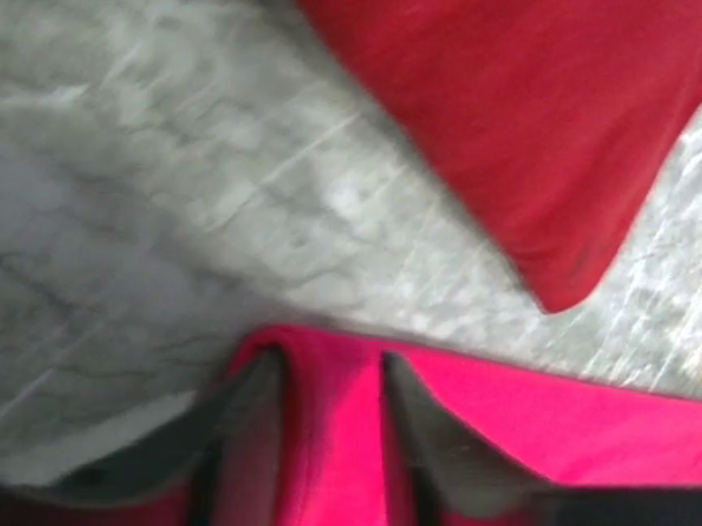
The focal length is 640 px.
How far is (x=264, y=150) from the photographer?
0.128 metres

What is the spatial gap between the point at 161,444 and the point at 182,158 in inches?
2.09

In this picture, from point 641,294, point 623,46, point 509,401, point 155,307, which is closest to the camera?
point 155,307

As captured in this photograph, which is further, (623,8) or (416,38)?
(623,8)

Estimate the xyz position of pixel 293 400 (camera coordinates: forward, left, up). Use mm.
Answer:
(148, 13, -32)

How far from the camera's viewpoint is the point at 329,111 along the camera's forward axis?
0.443ft

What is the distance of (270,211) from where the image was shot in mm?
135

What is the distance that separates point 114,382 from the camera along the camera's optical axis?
12.5 centimetres

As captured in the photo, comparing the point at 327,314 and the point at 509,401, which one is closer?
the point at 327,314

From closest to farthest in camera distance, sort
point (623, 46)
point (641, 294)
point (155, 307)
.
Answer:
1. point (155, 307)
2. point (623, 46)
3. point (641, 294)

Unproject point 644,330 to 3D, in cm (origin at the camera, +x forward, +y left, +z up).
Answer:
(33.9, -15.8, -3.6)

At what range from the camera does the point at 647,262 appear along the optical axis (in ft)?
0.983

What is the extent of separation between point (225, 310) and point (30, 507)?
98mm

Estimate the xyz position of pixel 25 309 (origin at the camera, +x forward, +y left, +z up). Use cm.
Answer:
(10.8, 5.5, -0.8)

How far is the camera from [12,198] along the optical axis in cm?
9.9

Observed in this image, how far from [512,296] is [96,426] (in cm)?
14.6

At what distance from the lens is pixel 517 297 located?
0.741 feet

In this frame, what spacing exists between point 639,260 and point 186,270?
0.768 ft

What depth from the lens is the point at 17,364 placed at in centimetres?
11.0

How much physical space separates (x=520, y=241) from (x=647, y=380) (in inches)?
10.12

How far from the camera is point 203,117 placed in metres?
0.116

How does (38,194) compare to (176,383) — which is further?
(176,383)

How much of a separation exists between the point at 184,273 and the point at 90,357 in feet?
0.078
